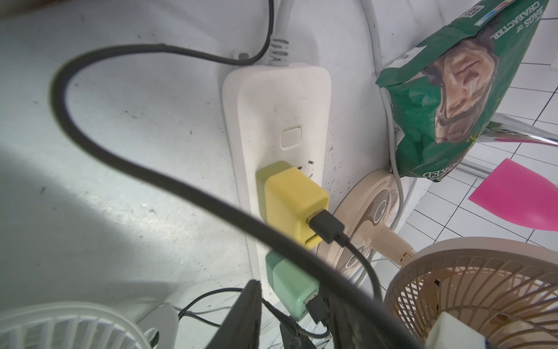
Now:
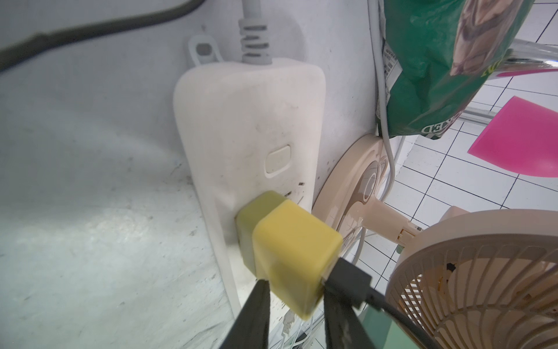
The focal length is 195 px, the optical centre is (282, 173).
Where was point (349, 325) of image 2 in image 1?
on the gripper
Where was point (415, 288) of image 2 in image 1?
[407, 296]
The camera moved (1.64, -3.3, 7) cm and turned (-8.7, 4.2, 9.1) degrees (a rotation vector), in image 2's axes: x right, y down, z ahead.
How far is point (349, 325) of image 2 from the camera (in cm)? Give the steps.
Match in image 1: it moves with the camera, so can't triangulate
Depth by eye ≈ 6.3 cm
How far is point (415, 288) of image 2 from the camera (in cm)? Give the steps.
Match in image 1: (407, 296)
Lens distortion: small, but non-square pixels can throw off triangulation
Depth by eye ≈ 20.7 cm
